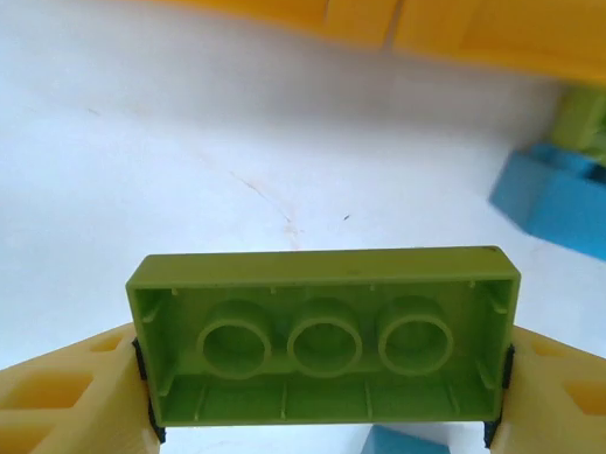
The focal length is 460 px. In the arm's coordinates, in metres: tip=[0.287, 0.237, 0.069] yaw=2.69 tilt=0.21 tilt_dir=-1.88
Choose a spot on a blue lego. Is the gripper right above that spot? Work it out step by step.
Blue lego: at (601, 216)
Going straight down, the gripper lands at: (325, 351)
Offset right in the picture ≈ 0.074 m
Offset up in the picture ≈ 0.018 m
Picture right, in the arm's axes = (cos(yaw), sin(yaw)) = (cos(2.69), sin(2.69)) = (-0.900, 0.436)
Picture up, in the arm's axes = (-sin(yaw), cos(yaw)) = (-0.436, -0.900)
Move = offset right × picture right + offset up × picture up = 0.074 × (-0.900, 0.436) + 0.018 × (-0.436, -0.900) = (-0.074, 0.016) m
Target = tip + move = (0.287, 0.237) + (-0.074, 0.016) = (0.213, 0.253) m
Length of the move = √((-0.074)² + 0.016²) = 0.076 m
Lined up (within 0.02 m)? 0.076 ≥ 0.02, so no
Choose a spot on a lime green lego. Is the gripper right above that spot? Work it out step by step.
Lime green lego: at (324, 316)
Going straight down, the gripper lands at: (325, 351)
Offset right in the picture ≈ 0.000 m
Offset up in the picture ≈ 0.016 m
Picture right, in the arm's axes = (cos(yaw), sin(yaw)) = (cos(2.69), sin(2.69)) = (-0.900, 0.436)
Picture up, in the arm's axes = (-sin(yaw), cos(yaw)) = (-0.436, -0.900)
Move = offset right × picture right + offset up × picture up = 0.000 × (-0.900, 0.436) + 0.016 × (-0.436, -0.900) = (-0.007, -0.014) m
Target = tip + move = (0.287, 0.237) + (-0.007, -0.014) = (0.280, 0.223) m
Length of the move = √((-0.007)² + (-0.014)²) = 0.016 m
Lined up (within 0.02 m)? 0.016 < 0.02, so yes
